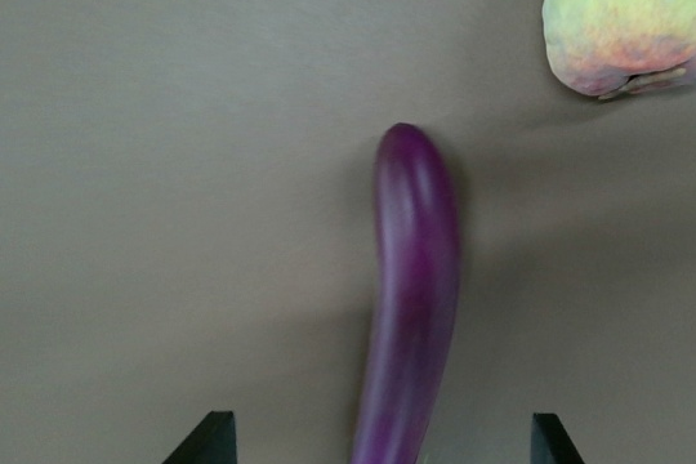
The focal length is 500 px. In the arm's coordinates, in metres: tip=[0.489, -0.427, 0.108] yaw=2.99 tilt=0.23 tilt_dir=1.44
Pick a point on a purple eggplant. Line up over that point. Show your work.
Purple eggplant: at (410, 320)
Where the gripper would land: (393, 314)
Offset right in the image ~ 0.009 m
Offset up in the image ~ -0.003 m
Image right, in the arm's axes = (cos(yaw), sin(yaw)) = (cos(2.99), sin(2.99)) = (-0.989, 0.151)
Image up, in the arm's axes = (-sin(yaw), cos(yaw)) = (-0.151, -0.989)
Move = offset right * image right + offset up * image up = 0.009 * (-0.989, 0.151) + (-0.003) * (-0.151, -0.989) = (-0.008, 0.004) m
Target = tip + move = (0.489, -0.427) + (-0.008, 0.004) = (0.481, -0.423) m
Length of the move = sqrt((-0.008)**2 + 0.004**2) = 0.009 m
Already lined up (within 0.02 m)? 0.009 < 0.02, so yes
